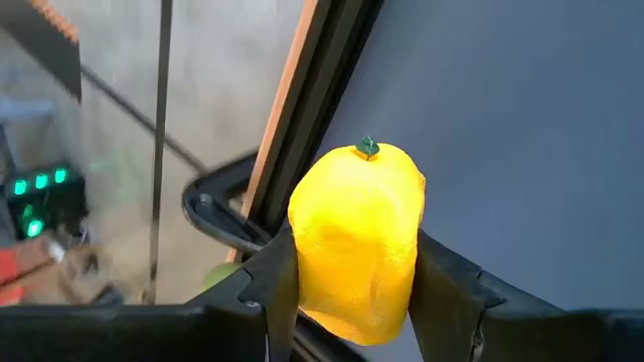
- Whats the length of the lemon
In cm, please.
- 5.8 centimeters
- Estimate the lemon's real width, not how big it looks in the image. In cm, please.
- 3.3 centimeters
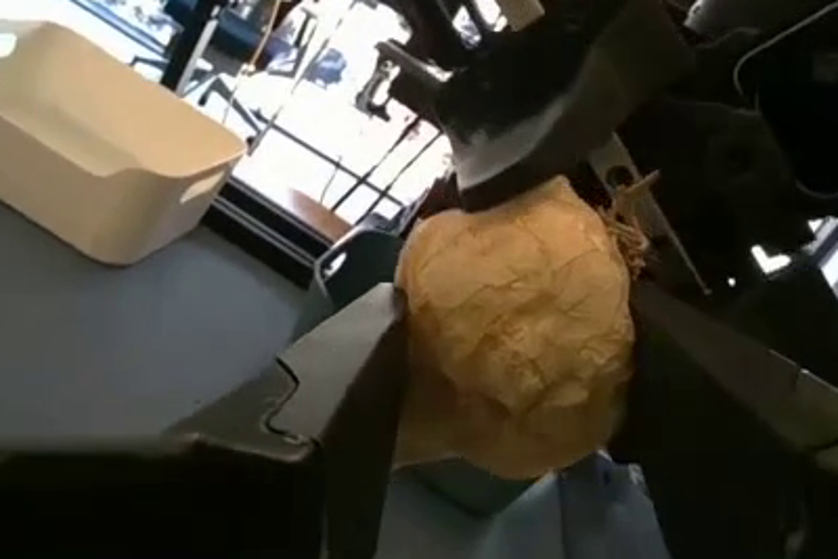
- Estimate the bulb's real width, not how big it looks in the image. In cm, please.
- 3.1 centimeters
